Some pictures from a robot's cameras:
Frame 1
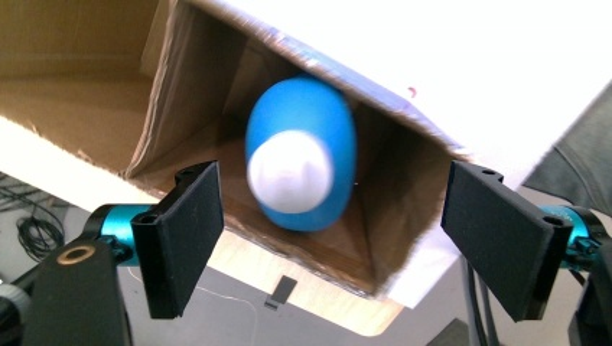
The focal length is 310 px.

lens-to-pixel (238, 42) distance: 26.0 cm.
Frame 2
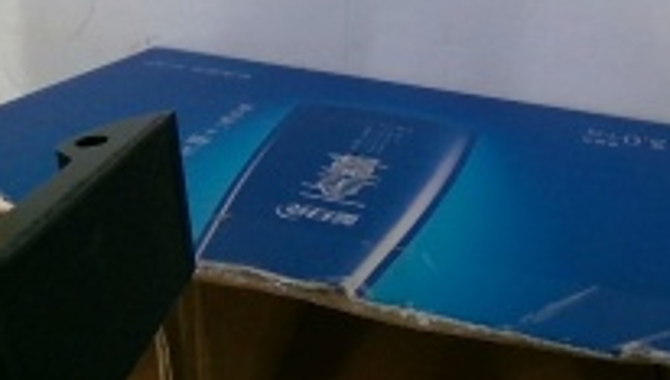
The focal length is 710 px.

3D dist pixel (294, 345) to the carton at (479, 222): 12.7 cm.
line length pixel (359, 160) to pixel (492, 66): 9.7 cm.
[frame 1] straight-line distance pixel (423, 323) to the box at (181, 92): 139.9 cm.
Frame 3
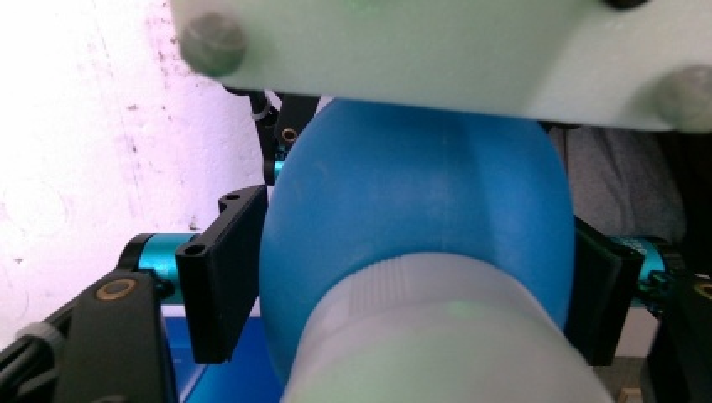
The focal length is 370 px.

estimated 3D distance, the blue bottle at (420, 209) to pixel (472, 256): 1.2 cm.
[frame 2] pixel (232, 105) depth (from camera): 26.5 cm.
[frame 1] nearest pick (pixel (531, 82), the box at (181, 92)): The box at (181, 92).
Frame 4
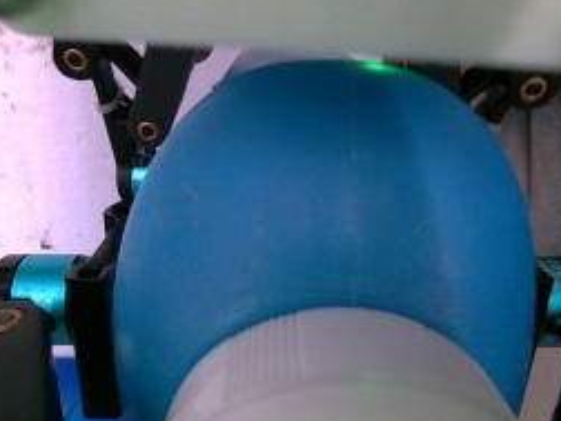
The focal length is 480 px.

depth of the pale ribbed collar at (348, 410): 5.0 cm.
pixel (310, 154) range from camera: 7.3 cm.
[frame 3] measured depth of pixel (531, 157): 6.8 cm.
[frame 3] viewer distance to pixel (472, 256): 6.3 cm.
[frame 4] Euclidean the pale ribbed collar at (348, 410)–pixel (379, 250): 2.7 cm.
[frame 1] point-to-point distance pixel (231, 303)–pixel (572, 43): 131.4 cm.
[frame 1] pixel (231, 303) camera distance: 128.0 cm.
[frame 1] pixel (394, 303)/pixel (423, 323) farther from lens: Pixel (423, 323).
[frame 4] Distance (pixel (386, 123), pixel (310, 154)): 1.3 cm.
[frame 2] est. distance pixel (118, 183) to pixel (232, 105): 18.1 cm.
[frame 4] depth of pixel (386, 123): 7.5 cm.
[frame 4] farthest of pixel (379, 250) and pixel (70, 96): Pixel (70, 96).
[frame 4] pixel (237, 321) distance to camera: 6.8 cm.
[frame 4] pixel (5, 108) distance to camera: 28.1 cm.
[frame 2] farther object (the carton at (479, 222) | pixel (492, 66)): Pixel (492, 66).
